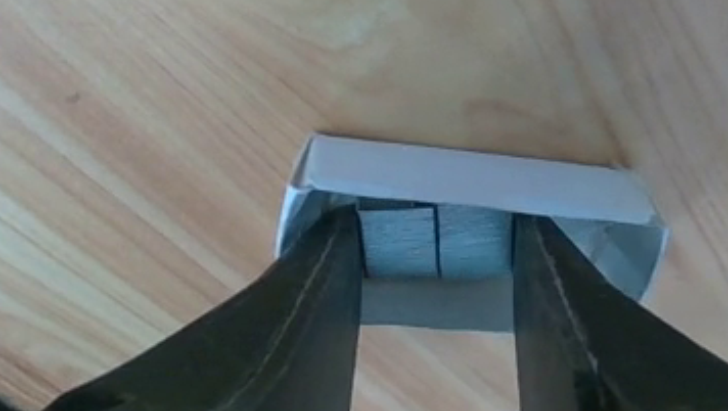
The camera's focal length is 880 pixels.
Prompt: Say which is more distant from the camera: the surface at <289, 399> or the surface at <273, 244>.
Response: The more distant is the surface at <273, 244>.

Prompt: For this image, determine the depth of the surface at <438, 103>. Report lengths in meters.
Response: It's about 0.135 m away.

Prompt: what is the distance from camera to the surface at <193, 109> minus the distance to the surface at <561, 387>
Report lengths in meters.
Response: Approximately 0.059 m.

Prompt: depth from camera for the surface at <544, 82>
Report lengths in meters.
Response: Approximately 0.132 m.

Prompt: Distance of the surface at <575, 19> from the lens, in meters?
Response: Estimated at 0.124 m.

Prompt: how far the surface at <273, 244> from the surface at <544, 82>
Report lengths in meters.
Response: roughly 0.056 m

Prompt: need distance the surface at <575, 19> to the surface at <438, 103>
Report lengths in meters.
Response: approx 0.025 m

